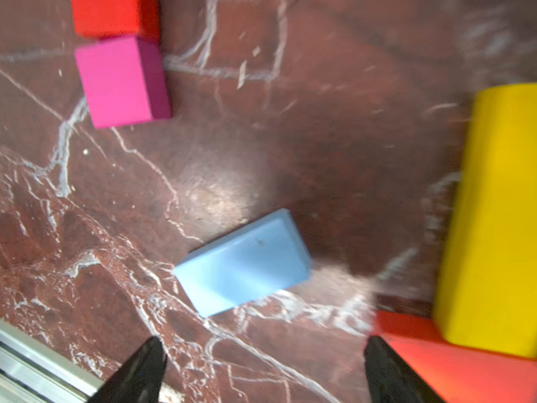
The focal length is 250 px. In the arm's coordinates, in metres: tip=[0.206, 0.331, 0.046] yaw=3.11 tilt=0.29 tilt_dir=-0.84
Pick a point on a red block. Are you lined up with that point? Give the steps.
Red block: at (114, 8)
Spot straight below the gripper: (279, 290)
Offset right in the picture ≈ -0.063 m
Offset up in the picture ≈ 0.115 m
Picture right, in the arm's axes = (cos(yaw), sin(yaw)) = (cos(3.11), sin(3.11)) = (-1.000, 0.032)
Picture up, in the arm's axes = (-sin(yaw), cos(yaw)) = (-0.032, -1.000)
Move = offset right · picture right + offset up · picture up = -0.063 · (-1.000, 0.032) + 0.115 · (-0.032, -1.000) = (0.059, -0.117) m
New position = tip + move = (0.206, 0.331) + (0.059, -0.117) = (0.265, 0.214) m
Distance to move = √(0.059² + (-0.117)²) = 0.131 m
Lined up (within 0.02 m)? 0.131 ≥ 0.02, so no
